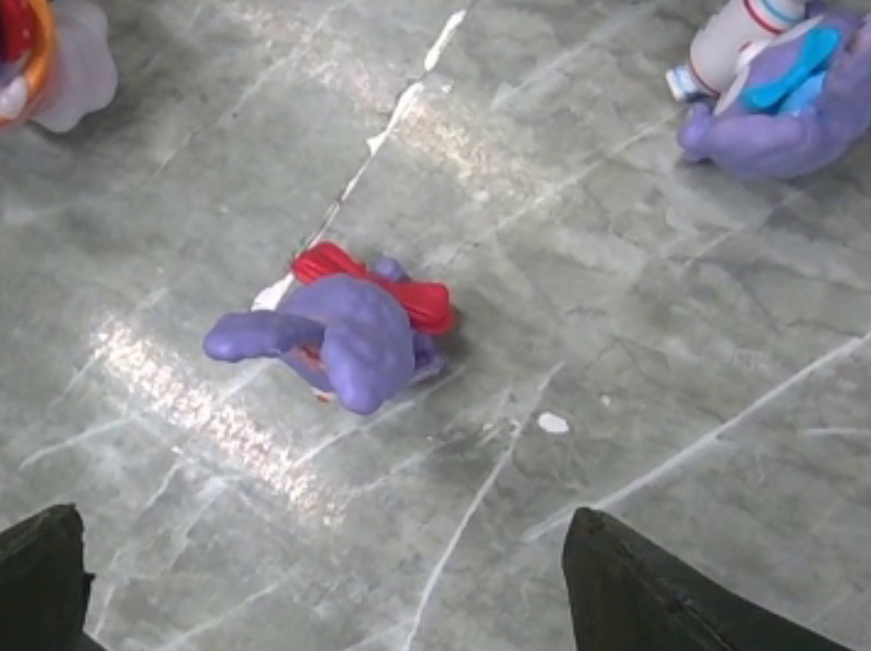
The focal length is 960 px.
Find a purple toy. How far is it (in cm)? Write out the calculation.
Location: (803, 103)
Edges: (763, 49), (847, 150)
Size in the image = sqrt((847 - 763)^2 + (150 - 49)^2) = 131 px
Actual size: about 2.8 cm
Depth = focal length * actual size / size in the image = 960 * 2.8 / 131 = 20.5 cm
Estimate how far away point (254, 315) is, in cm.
19.6
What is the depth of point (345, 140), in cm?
27.2
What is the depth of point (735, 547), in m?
0.254
